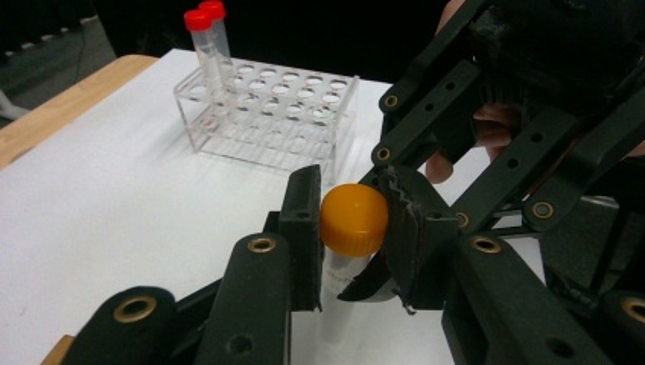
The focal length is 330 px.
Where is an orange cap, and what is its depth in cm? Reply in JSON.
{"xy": [355, 204], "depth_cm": 9.1}
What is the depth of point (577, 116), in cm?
10.0
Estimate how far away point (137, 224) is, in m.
0.28
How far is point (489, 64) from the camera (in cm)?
12.1
